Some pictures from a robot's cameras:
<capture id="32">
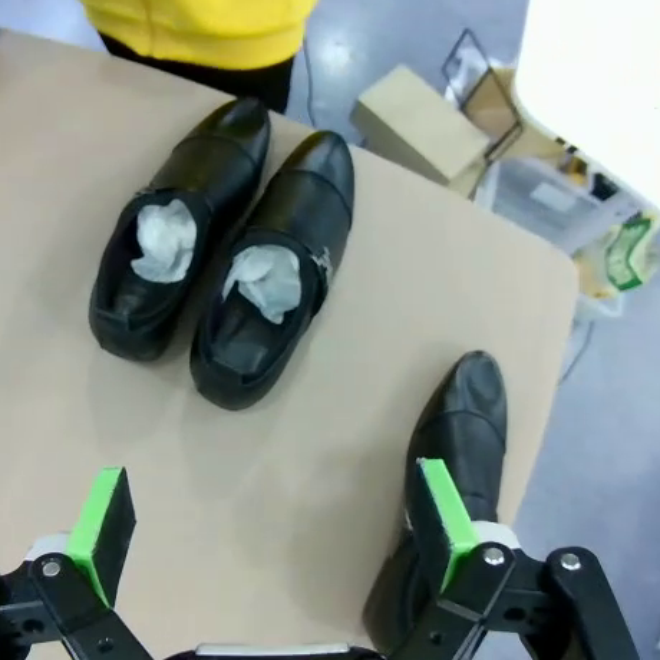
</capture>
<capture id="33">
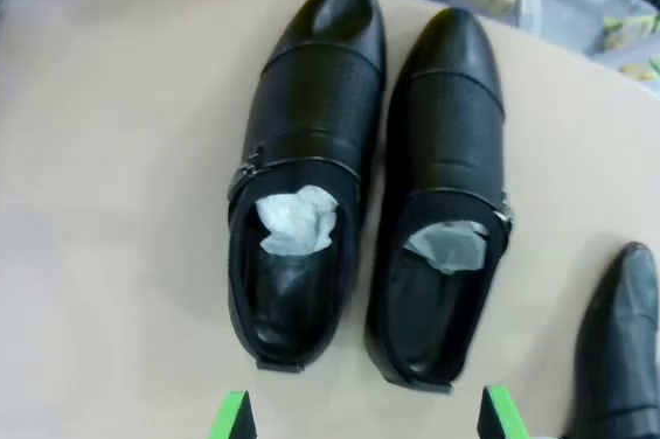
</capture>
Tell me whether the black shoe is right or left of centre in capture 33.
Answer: right
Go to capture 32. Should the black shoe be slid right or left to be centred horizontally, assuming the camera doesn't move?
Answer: right
